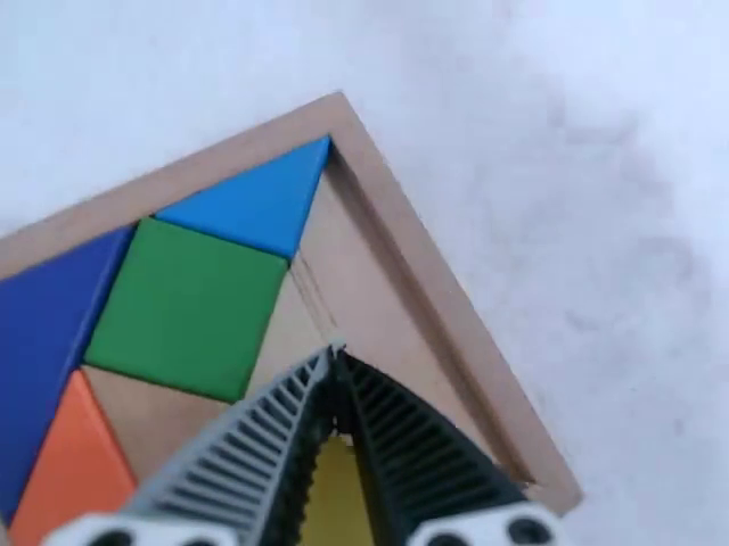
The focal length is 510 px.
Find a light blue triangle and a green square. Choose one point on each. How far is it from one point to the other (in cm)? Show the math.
Light blue triangle: at (256, 206), depth ≈ 13.5 cm
Green square: at (189, 306), depth ≈ 12.7 cm
Offset in the image plane ≈ 3.0 cm
Depth offset = 13.5 - 12.7 = 0.8 cm
Distance = √(offset in the image plane² + depth offset²) = √(3.0² + 0.8²) = 3.1 cm
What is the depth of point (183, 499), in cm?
8.2
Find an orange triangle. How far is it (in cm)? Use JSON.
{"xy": [71, 472], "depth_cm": 11.4}
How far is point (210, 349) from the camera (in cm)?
12.5
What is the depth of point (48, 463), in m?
0.113
